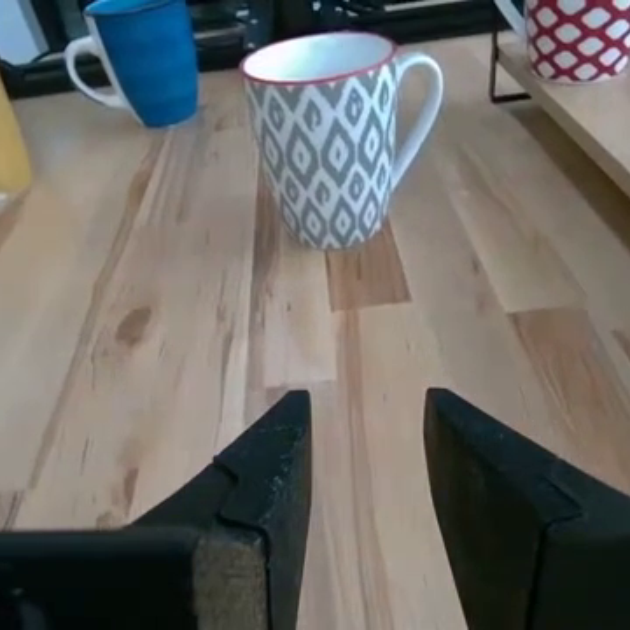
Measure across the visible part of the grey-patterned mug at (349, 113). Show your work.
Real size ≈ 11.6 cm
Opposite edges: (335, 34), (371, 234)
Size in pixels = √((371 - 335)² + (234 - 34)²) = 203 px
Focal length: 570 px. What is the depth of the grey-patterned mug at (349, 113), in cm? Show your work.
Distance = focal length × real size / size in pixels = 570 × 11.6 / 203 = 32.6 cm
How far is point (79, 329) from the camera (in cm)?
31.7
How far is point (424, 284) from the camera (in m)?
0.313
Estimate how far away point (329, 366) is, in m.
0.273
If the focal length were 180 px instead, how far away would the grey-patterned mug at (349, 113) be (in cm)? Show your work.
Distance = focal length × real size / size in pixels = 180 × 11.6 / 203 = 10.3 cm
